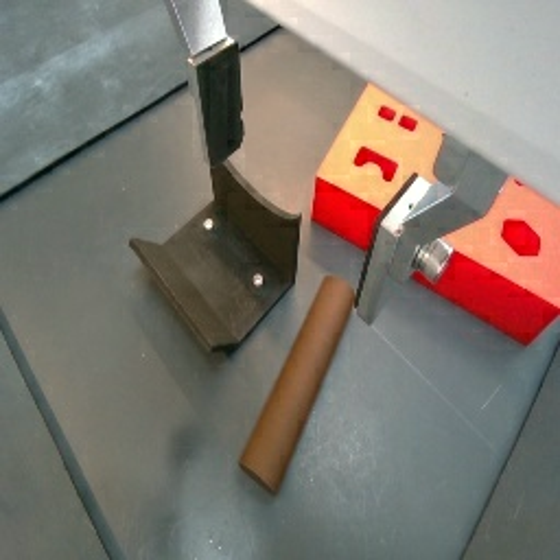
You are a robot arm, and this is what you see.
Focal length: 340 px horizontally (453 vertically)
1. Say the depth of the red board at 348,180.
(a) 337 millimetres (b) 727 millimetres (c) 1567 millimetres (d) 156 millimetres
(a) 337 millimetres
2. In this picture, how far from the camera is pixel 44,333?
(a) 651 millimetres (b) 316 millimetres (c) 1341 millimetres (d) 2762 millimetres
(b) 316 millimetres
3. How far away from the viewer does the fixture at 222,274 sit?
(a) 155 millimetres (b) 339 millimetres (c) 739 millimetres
(b) 339 millimetres
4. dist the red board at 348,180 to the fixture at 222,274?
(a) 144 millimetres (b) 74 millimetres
(a) 144 millimetres
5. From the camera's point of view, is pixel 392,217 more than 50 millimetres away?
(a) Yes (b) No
(a) Yes
